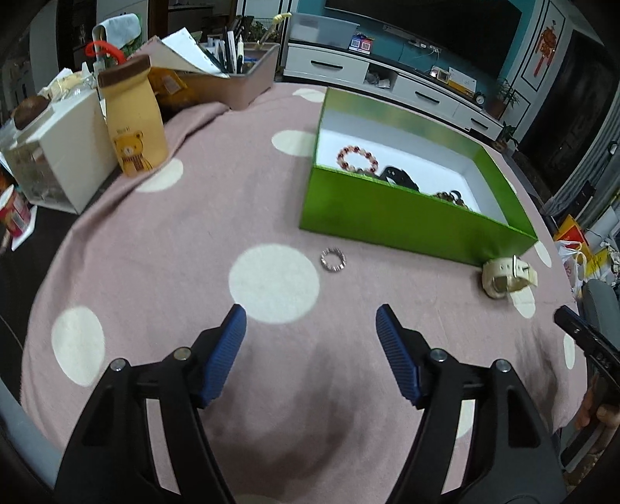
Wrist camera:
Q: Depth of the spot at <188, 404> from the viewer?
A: 5.1 cm
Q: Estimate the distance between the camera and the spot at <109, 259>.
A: 16.2 cm
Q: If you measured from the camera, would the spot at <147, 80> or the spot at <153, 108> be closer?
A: The spot at <147, 80>
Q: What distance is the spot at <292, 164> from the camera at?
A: 27.5 cm
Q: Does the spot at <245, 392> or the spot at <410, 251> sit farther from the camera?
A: The spot at <410, 251>
